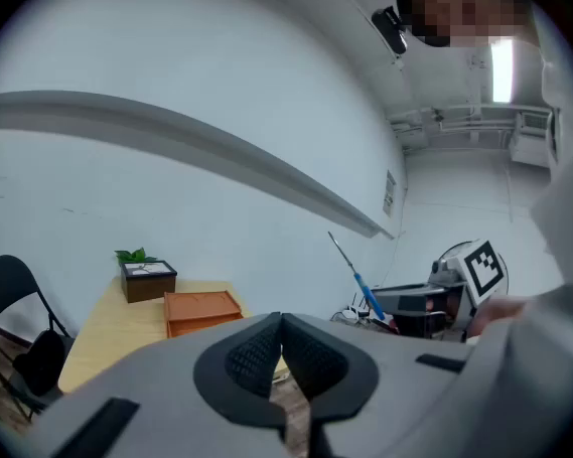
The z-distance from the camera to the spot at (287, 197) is 1.042 m.
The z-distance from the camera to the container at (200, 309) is 0.426 m.
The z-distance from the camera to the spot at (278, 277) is 1.081 m.
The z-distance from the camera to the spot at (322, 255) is 1.347 m.
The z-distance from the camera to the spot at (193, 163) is 0.678 m.
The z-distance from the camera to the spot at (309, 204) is 1.175 m.
